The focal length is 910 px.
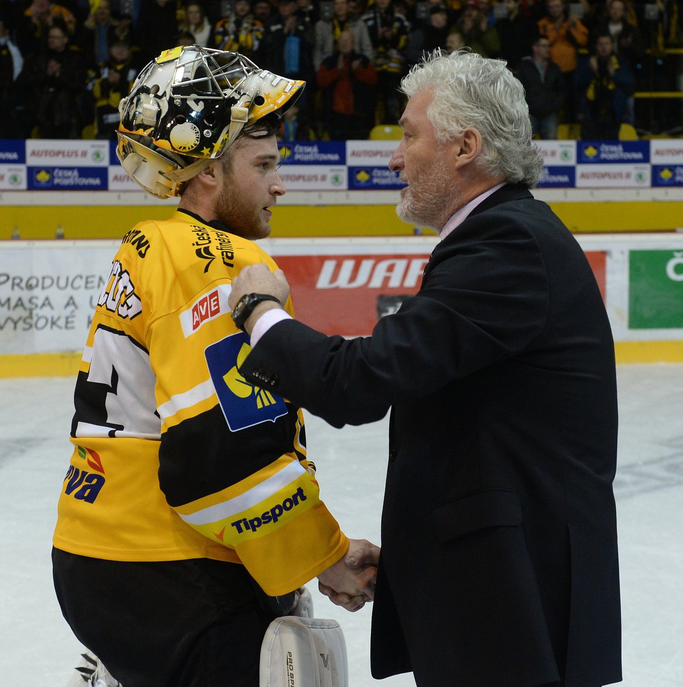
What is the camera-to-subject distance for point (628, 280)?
660 centimetres

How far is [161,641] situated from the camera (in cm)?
140

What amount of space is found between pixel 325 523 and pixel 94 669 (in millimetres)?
640

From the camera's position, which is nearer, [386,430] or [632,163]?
[386,430]

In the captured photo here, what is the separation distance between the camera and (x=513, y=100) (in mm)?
1405

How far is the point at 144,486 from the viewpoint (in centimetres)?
141

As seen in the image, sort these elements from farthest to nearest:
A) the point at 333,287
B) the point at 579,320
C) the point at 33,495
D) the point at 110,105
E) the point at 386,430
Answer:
the point at 110,105
the point at 333,287
the point at 386,430
the point at 33,495
the point at 579,320

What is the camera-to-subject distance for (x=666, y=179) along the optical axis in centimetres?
1030

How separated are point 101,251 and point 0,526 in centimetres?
296

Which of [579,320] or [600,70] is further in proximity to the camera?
[600,70]

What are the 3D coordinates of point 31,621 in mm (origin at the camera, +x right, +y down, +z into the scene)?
(-951, 853, 2781)

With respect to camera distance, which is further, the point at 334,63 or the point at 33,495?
the point at 334,63

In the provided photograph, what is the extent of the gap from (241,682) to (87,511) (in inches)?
14.1

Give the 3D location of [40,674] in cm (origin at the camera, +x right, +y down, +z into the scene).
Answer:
(-82, 89, 246)

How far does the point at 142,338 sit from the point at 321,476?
2796mm

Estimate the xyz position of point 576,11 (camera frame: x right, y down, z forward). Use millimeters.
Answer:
(2990, -4223, 11531)

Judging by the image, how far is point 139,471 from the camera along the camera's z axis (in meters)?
1.41

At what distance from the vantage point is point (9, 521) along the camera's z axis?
3588 millimetres

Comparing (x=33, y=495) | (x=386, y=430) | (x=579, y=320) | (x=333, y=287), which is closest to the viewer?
(x=579, y=320)

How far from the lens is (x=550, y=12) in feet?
35.7

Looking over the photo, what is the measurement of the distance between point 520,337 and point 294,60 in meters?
9.61

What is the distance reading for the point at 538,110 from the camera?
33.9 feet

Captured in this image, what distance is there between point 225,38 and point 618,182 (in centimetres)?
477
